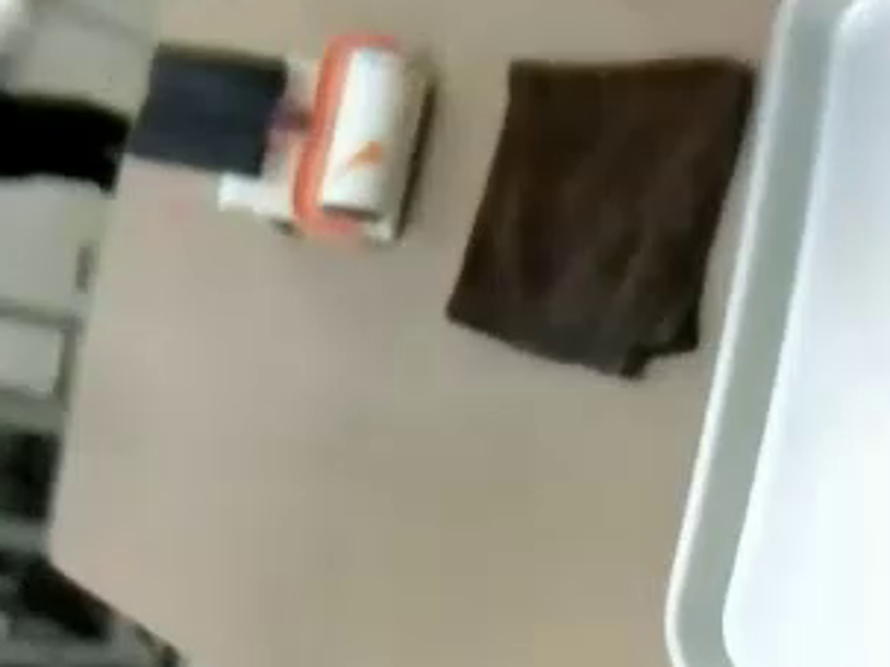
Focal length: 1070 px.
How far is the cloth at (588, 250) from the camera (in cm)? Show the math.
Actual size ~ 16.5 cm
Edge pixels: (564, 360), (631, 65)
Apparent size = sqrt((631 - 564)**2 + (360 - 65)**2) = 303 px
Distance = focal length * actual size / apparent size = 1070 * 16.5 / 303 = 58.3 cm
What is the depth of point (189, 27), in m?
0.997
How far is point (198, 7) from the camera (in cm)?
98.9
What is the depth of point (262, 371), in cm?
78.1
